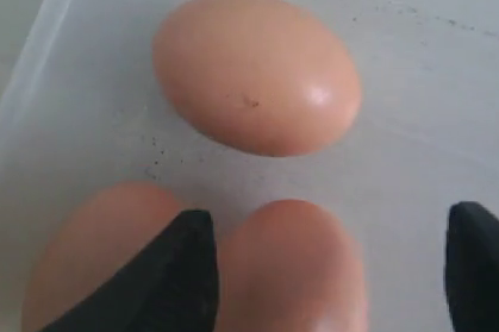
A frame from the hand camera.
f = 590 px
The lateral correction needed for the brown egg @ (248, 67) is to the left.
As shown by the wrist cam, the gripper reaches the brown egg @ (248, 67) in aim by moving up.
